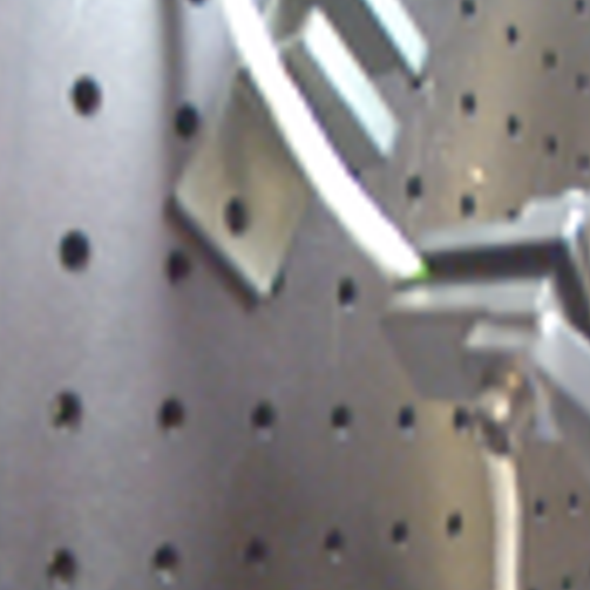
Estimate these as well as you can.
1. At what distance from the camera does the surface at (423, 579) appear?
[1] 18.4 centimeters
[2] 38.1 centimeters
[1]
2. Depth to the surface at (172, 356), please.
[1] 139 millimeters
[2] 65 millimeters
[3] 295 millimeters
[1]
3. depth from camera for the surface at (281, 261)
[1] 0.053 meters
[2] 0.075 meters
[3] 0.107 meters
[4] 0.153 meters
[4]
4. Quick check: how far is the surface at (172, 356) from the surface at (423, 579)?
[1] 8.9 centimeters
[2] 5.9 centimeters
[1]
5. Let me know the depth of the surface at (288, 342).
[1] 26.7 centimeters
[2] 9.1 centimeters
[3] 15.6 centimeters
[3]
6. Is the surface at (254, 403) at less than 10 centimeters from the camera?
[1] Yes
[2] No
[2]
